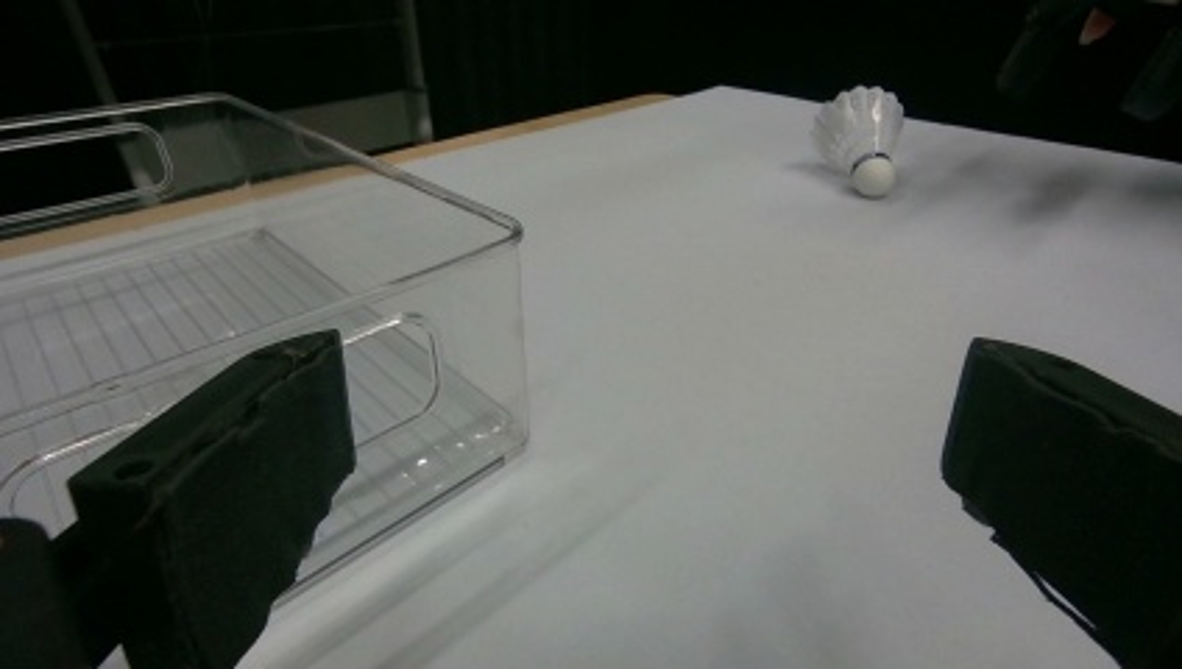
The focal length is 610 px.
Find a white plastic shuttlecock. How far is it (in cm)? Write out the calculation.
Position in the image: (860, 118)
Edge pixels: (812, 133), (894, 145)
Size in the image = sqrt((894 - 812)**2 + (145 - 133)**2) = 83 px
True size ~ 6.1 cm
Distance = focal length * true size / size in the image = 610 * 6.1 / 83 = 44.8 cm
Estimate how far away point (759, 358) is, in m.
0.251
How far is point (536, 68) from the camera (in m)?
1.439
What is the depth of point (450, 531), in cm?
17.6
